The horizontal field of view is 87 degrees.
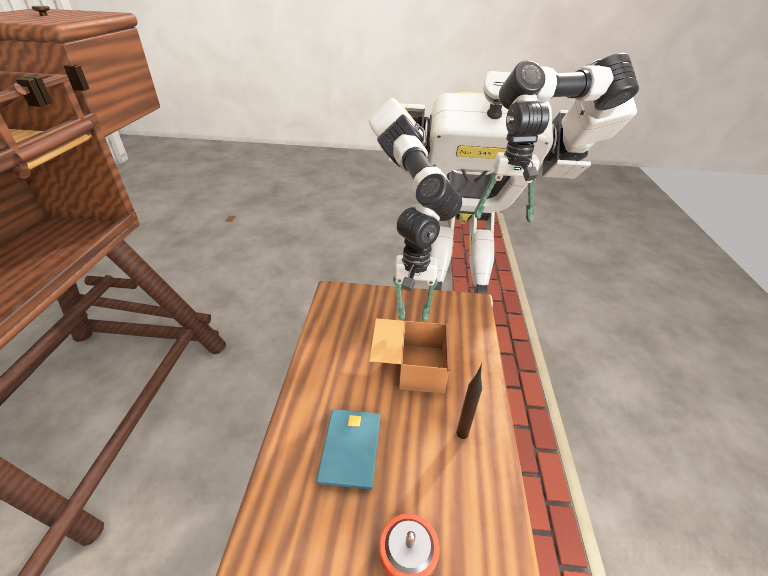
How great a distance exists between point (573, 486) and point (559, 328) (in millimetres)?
992

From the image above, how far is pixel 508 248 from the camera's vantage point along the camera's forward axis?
3.121 meters

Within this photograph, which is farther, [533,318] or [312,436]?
[533,318]

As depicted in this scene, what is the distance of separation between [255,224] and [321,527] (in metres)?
2.837

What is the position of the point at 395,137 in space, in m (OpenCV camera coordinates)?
(0.030, -0.386, 1.037)

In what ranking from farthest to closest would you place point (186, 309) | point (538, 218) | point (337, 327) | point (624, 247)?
1. point (538, 218)
2. point (624, 247)
3. point (186, 309)
4. point (337, 327)

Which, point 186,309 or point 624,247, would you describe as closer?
point 186,309

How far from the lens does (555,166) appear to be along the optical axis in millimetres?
1378

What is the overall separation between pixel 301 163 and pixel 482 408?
3824mm

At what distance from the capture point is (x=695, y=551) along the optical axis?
1.531 meters

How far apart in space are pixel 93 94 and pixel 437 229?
4.933 feet

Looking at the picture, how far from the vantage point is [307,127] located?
15.000 feet

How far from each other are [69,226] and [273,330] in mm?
1077

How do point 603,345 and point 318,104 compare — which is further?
point 318,104

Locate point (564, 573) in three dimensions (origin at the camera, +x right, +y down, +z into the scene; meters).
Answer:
(0.647, 1.023, 1.447)

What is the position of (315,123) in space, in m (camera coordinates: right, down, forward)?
(-0.769, -1.847, 4.536)

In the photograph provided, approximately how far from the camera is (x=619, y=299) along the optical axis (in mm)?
2688

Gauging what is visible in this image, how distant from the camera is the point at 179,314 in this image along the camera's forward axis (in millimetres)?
2004

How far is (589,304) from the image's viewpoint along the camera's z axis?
8.655ft

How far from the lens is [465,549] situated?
78.0 cm

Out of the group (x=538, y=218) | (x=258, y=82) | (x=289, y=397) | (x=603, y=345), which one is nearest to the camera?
(x=289, y=397)

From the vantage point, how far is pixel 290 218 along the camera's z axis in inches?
133.34

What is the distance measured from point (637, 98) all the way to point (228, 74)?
424.0 cm
